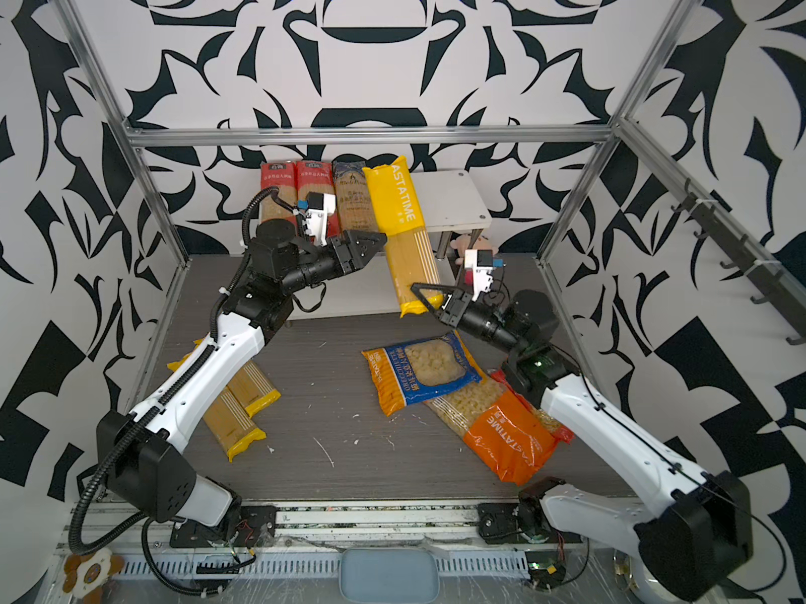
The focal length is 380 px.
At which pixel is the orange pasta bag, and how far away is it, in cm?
(504, 431), 84.8 cm
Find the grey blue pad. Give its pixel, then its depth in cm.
(366, 573), 68.0 cm
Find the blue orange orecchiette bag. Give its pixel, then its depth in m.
(403, 374), 0.915 m
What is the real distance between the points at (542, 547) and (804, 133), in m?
0.808
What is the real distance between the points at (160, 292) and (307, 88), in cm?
74.0
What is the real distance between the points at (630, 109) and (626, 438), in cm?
81.6
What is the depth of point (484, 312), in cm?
62.8
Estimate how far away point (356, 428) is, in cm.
89.0
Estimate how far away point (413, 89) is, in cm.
89.2
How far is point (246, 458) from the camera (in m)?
0.835
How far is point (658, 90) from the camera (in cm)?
84.4
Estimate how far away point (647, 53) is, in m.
0.834
